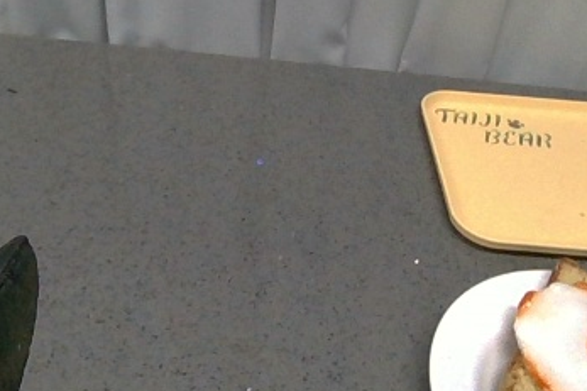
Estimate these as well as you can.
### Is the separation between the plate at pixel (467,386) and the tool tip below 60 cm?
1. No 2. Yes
2

